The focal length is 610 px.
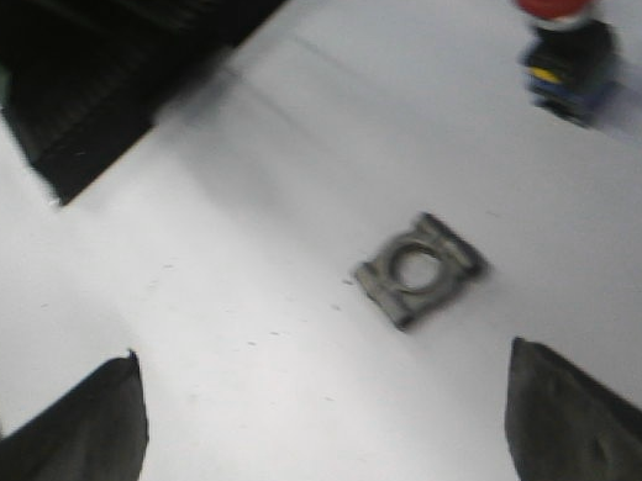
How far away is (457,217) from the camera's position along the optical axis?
315 mm

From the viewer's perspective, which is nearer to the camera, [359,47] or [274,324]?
[274,324]

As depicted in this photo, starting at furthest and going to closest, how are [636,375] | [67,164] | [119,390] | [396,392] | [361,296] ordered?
[67,164] > [361,296] > [396,392] > [636,375] > [119,390]

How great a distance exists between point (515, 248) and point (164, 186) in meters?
0.234

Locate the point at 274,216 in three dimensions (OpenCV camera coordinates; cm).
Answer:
(-2.8, -1.4, 36.1)

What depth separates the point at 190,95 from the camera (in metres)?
0.447

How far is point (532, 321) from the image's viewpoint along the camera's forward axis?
0.903ft

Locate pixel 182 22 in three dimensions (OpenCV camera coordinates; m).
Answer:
(-0.100, -0.156, 0.434)

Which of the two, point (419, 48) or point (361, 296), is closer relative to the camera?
point (361, 296)

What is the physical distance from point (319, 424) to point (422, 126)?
17.6 cm

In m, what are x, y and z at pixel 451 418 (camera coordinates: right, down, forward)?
(0.057, 0.078, 0.268)

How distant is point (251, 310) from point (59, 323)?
0.137m

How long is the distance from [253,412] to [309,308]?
0.194ft

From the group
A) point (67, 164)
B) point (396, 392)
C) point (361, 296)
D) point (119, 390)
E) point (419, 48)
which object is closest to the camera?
point (119, 390)

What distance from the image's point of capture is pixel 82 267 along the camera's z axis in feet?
1.324

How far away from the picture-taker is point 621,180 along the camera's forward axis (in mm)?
290

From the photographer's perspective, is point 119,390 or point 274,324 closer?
point 119,390

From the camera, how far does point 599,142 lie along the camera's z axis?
30.4cm

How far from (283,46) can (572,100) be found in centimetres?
21.5

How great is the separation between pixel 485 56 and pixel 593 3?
10.4 cm

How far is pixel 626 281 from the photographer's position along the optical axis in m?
0.268

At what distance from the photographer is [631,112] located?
0.305m

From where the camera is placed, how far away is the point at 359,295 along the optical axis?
1.031 ft
